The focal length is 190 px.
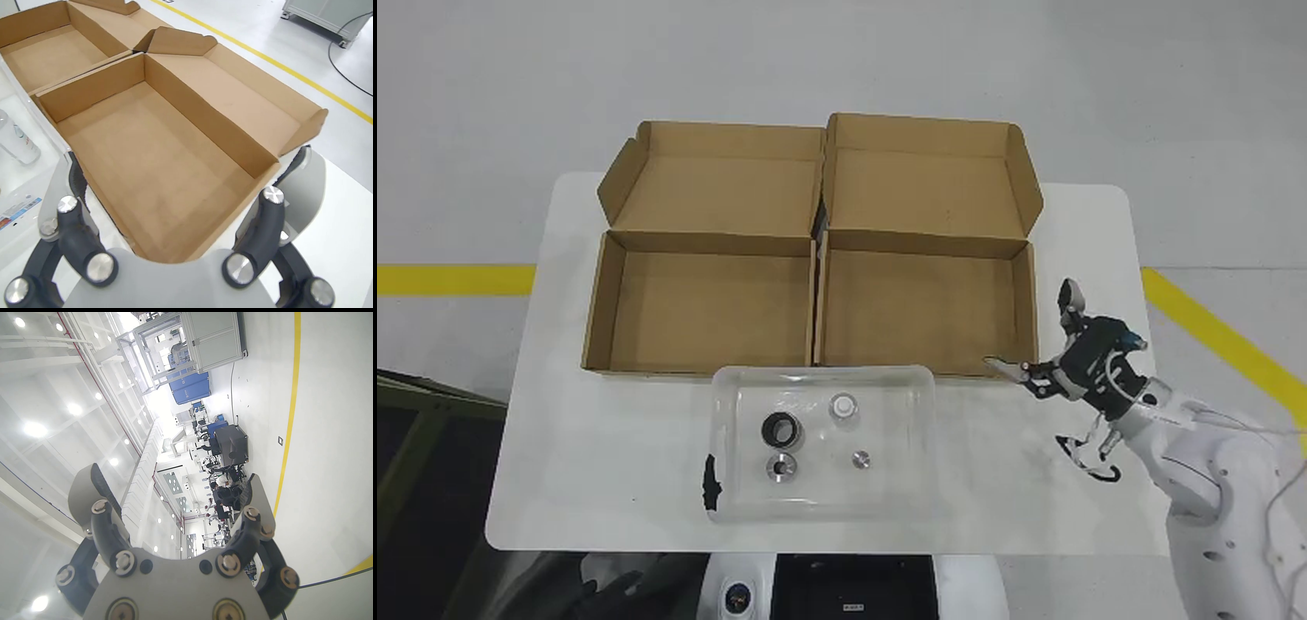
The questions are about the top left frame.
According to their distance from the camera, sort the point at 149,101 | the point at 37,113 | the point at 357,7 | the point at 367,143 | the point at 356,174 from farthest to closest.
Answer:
1. the point at 357,7
2. the point at 367,143
3. the point at 356,174
4. the point at 149,101
5. the point at 37,113

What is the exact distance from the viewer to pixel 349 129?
1356 millimetres

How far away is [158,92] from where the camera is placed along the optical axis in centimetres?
39.9

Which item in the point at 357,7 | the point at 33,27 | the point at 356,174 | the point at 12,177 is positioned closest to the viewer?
the point at 12,177

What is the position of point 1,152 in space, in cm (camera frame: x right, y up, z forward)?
(-31.7, 0.1, 29.3)

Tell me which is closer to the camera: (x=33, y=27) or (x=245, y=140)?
(x=245, y=140)

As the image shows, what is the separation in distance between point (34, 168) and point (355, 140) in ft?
5.782

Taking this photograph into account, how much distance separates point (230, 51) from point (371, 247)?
20.16 inches

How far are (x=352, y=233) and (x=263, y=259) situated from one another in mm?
365

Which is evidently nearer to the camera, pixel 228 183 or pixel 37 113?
pixel 37 113

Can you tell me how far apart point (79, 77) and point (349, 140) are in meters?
1.660

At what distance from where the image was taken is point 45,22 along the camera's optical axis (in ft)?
1.471

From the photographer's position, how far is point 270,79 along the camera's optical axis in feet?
1.501

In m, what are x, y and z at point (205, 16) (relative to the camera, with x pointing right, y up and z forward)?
(0.208, 1.607, 2.038)

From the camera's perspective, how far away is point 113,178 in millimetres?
295

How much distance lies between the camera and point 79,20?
0.443 metres

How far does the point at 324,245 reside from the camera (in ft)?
0.976

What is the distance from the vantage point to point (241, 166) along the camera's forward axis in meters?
0.335

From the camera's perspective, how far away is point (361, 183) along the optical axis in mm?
1114

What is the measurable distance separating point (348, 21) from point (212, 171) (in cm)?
281.6

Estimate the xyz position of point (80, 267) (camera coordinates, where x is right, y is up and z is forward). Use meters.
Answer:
(-0.037, -0.039, 0.064)

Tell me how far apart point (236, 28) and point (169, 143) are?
88.22 inches

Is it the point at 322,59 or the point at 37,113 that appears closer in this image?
the point at 37,113
